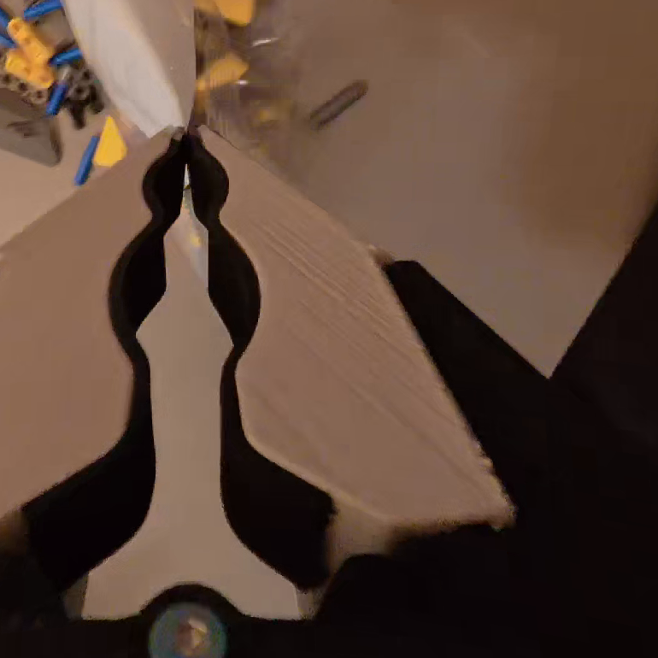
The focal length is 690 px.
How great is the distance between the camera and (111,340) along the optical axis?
0.267ft

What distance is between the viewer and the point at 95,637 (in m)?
0.06

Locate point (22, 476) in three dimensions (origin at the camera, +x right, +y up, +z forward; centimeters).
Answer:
(-3.1, -1.4, 6.7)

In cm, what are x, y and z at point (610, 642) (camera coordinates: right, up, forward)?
(2.1, -2.4, 6.7)

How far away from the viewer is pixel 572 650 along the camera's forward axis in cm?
6.6

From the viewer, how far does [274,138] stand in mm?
300

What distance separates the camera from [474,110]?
1.014ft

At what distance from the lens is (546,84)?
310 mm

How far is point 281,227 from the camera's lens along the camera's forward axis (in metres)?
0.10

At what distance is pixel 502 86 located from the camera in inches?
12.11

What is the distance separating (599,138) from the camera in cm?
32.0
